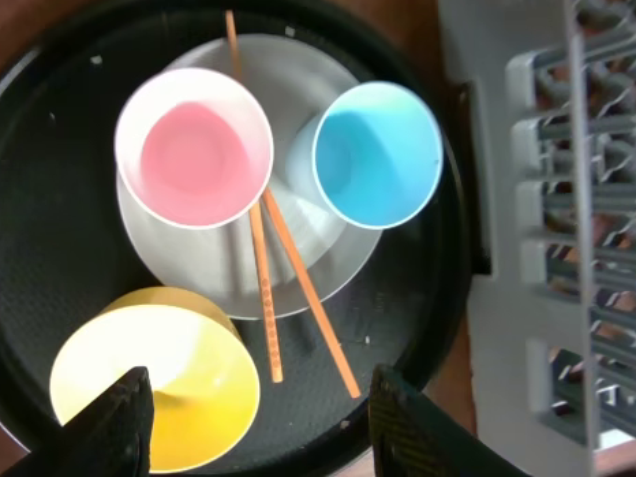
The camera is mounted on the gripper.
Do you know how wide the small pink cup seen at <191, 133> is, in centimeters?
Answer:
7.6
